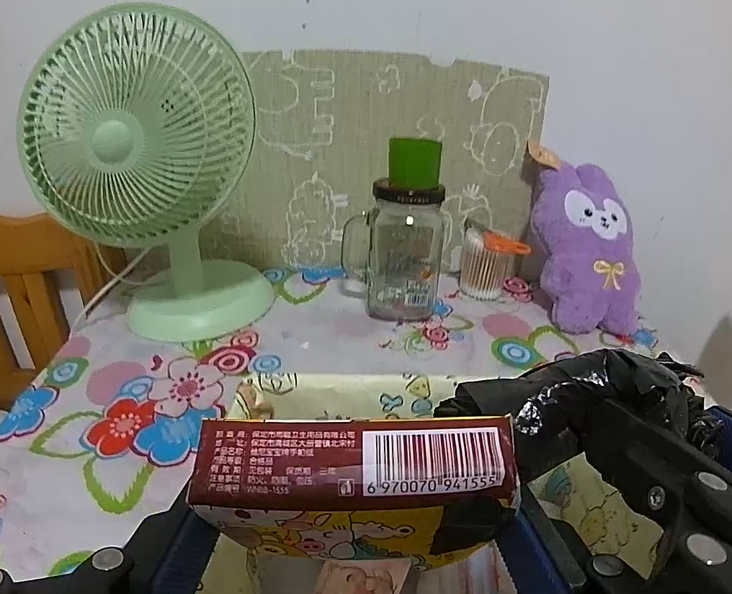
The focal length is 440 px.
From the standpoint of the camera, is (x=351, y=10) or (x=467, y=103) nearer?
(x=351, y=10)

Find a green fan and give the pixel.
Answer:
(135, 155)

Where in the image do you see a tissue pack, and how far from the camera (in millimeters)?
(351, 465), 87 millimeters

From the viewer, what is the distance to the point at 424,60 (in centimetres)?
48.1

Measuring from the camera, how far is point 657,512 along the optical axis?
6.9cm

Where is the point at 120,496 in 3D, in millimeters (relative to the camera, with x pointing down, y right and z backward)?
(131, -168, -245)

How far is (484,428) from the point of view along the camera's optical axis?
0.092 meters

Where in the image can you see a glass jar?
[405,249]

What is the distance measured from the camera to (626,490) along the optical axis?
3.23 inches

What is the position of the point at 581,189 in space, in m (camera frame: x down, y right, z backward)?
(-0.138, 0.262, -0.489)

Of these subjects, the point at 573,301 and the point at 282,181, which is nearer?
the point at 573,301

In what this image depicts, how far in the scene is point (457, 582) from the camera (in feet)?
0.526

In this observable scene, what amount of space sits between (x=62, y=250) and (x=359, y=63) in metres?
0.467

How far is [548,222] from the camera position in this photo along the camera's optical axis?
49.0cm

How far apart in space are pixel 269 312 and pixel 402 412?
29.1 cm

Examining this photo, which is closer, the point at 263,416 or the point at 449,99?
the point at 263,416

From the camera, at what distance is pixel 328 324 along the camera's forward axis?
1.513 feet

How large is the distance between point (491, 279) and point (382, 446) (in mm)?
459

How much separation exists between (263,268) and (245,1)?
1.184ft

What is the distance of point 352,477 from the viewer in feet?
0.279
